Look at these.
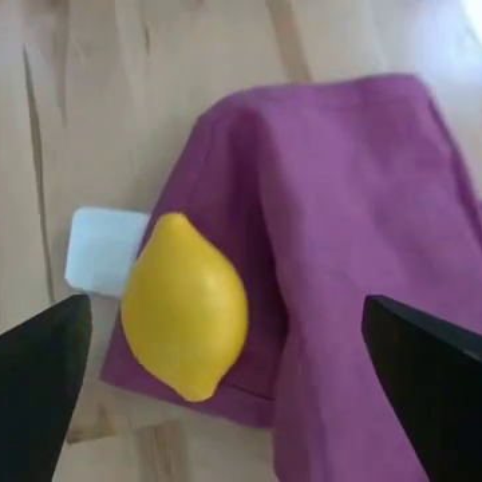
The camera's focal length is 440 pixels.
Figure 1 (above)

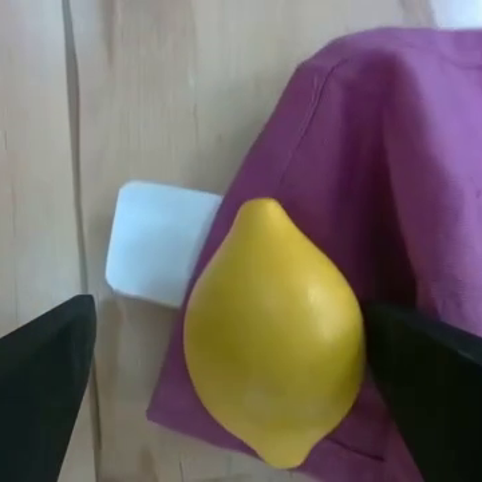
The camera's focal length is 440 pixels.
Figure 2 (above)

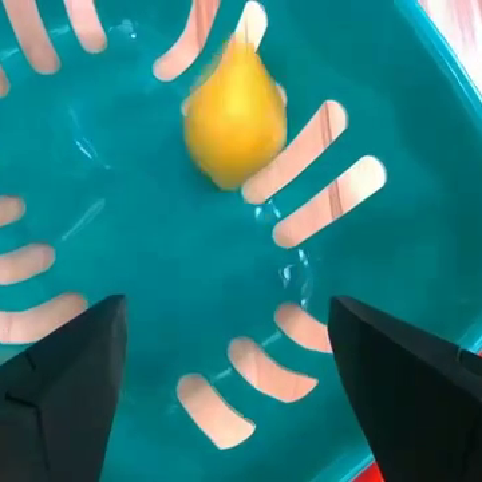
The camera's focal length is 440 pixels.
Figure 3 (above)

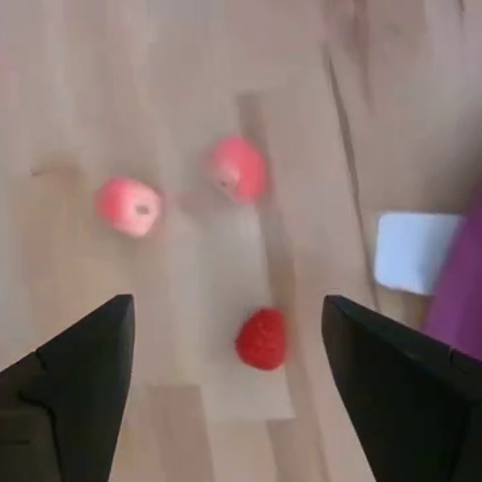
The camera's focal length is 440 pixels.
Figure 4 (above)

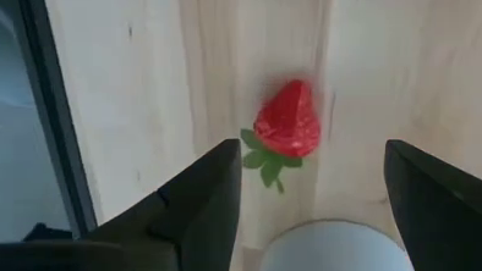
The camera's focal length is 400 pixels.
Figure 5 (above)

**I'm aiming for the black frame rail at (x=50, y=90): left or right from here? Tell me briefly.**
Hmm, left.

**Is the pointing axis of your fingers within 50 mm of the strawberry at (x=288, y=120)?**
Yes.

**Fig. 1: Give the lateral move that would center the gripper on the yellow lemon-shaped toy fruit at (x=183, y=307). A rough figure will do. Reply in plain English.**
16 mm to the left to line up with the yellow lemon-shaped toy fruit at (x=183, y=307).

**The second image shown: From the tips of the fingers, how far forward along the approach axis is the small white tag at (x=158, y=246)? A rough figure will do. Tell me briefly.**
Estimated 24 mm.

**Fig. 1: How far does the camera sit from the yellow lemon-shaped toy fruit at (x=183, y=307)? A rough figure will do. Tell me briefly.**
138 mm.

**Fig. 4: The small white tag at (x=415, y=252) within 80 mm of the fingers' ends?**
No.

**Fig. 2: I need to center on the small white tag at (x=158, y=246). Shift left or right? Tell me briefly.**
It's left for the small white tag at (x=158, y=246).

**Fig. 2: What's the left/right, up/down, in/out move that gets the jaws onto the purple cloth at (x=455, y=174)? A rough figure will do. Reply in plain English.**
To get to the purple cloth at (x=455, y=174): 49 mm to the right, 34 mm up and 4 mm forward.

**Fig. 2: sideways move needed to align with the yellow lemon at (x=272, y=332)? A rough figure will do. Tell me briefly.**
Roughly 5 mm to the right.

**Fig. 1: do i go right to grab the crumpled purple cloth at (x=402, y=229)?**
Yes.

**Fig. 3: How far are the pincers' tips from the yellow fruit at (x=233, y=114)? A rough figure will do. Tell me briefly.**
It's 96 mm.

